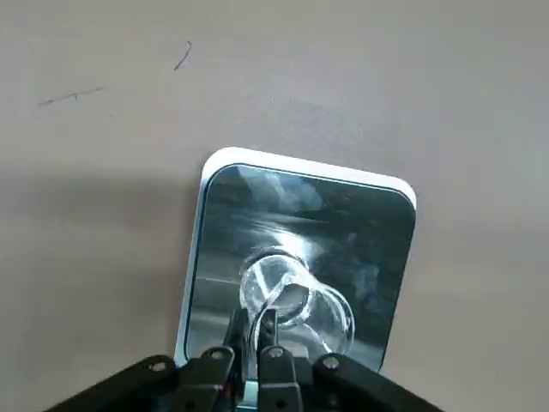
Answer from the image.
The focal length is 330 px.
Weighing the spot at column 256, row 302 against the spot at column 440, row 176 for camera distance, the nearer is the spot at column 256, row 302.
